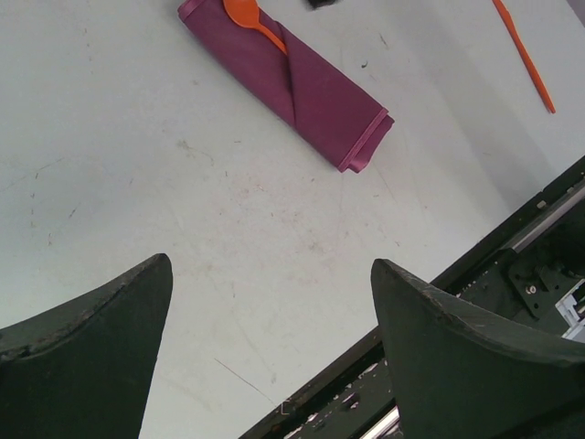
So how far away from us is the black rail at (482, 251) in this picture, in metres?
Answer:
I'd estimate 0.480m.
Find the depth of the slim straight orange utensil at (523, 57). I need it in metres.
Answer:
Looks like 0.550m.
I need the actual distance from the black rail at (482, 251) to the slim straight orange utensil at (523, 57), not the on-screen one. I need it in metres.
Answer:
Around 0.284m, point to point.
